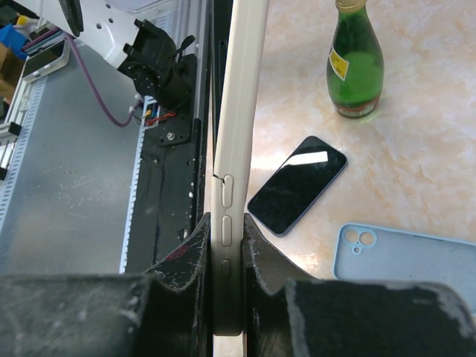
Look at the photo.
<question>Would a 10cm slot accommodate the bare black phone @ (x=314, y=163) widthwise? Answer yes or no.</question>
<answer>yes</answer>
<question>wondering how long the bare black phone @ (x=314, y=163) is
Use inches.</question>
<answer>about 5.7in</answer>
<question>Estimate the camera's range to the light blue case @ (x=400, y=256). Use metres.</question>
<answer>about 0.337m</answer>
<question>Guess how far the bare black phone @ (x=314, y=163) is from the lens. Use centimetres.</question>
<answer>about 41.1cm</answer>
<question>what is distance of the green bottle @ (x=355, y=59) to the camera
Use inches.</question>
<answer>about 12.6in</answer>
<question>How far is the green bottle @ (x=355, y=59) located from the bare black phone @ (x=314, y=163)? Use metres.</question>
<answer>about 0.145m</answer>
